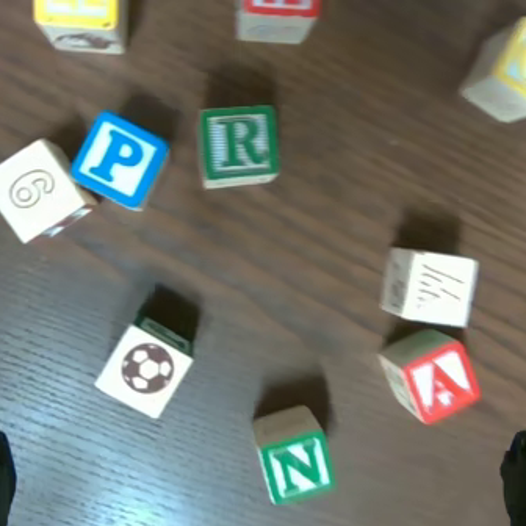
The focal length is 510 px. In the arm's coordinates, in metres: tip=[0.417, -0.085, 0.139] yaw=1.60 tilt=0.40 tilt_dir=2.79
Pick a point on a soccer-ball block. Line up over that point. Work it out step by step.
Soccer-ball block: at (146, 368)
Spot straight below the gripper: (205, 326)
Offset right in the image ~ -0.026 m
Offset up in the image ~ -0.012 m
Image right, in the arm's axes = (cos(yaw), sin(yaw)) = (cos(1.60), sin(1.60)) = (-0.029, 1.000)
Image up, in the arm's axes = (-sin(yaw), cos(yaw)) = (-1.000, -0.029)
Move = offset right * image right + offset up * image up = -0.026 * (-0.029, 1.000) + (-0.012) * (-1.000, -0.029) = (0.013, -0.026) m
New position = tip + move = (0.417, -0.085) + (0.013, -0.026) = (0.430, -0.111) m
Length of the move = sqrt(0.013**2 + (-0.026)**2) = 0.029 m
Lined up before moving (within 0.02 m)? 0.029 >= 0.02, so no
